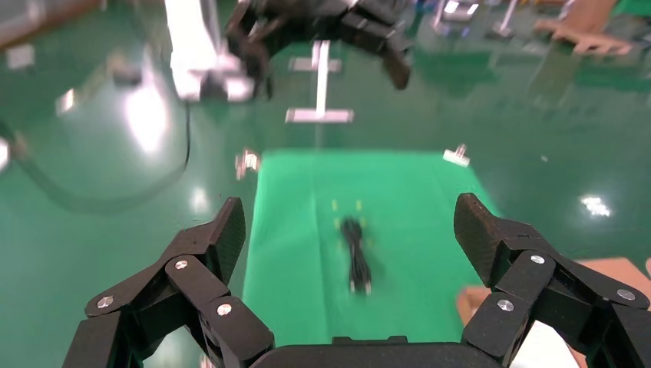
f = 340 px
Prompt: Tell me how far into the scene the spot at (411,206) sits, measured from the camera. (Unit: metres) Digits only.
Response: 0.786

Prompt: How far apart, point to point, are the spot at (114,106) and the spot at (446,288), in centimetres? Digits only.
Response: 99.9

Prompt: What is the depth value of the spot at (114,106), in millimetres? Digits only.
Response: 960

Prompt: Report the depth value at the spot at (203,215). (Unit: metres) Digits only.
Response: 0.705

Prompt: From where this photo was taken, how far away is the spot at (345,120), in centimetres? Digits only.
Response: 102.8

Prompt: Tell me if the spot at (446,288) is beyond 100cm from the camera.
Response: nope

